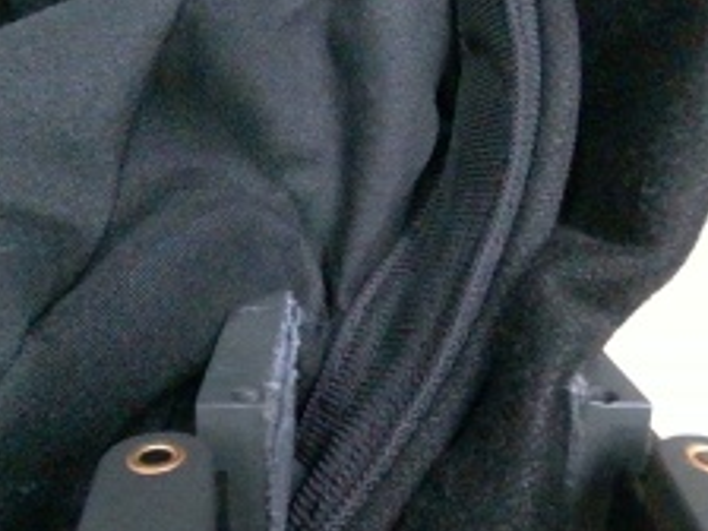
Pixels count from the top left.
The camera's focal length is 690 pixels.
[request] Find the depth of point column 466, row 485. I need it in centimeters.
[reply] 7.5cm
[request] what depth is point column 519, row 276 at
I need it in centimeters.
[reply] 8.0cm
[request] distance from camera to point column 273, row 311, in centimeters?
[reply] 7.9cm
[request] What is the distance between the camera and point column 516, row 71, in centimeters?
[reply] 7.9cm
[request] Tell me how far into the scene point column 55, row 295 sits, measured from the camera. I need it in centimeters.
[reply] 6.9cm
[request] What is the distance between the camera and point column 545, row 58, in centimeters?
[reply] 8.0cm
